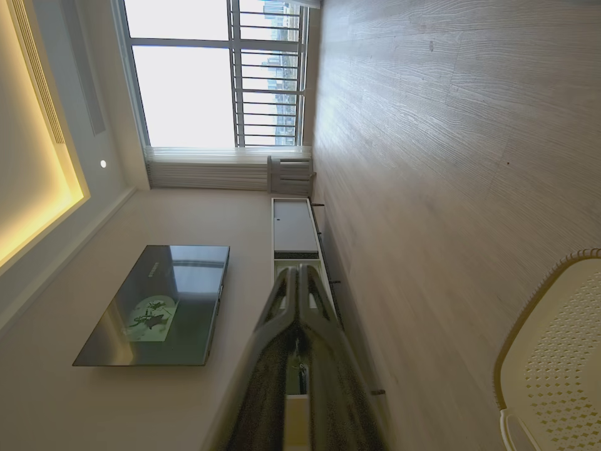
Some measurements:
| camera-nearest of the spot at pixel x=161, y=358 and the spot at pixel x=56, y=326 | the spot at pixel x=161, y=358 |
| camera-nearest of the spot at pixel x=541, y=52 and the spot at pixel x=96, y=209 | the spot at pixel x=541, y=52 |
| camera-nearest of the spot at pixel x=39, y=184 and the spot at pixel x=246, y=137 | the spot at pixel x=39, y=184 |
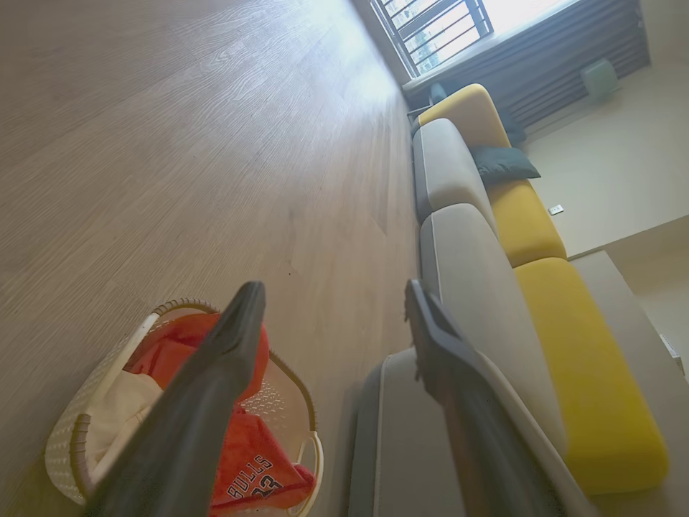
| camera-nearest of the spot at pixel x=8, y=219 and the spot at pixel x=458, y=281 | the spot at pixel x=8, y=219 |
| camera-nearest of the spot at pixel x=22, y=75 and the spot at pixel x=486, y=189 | the spot at pixel x=22, y=75 |
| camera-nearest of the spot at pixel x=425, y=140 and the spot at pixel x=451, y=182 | the spot at pixel x=451, y=182 |
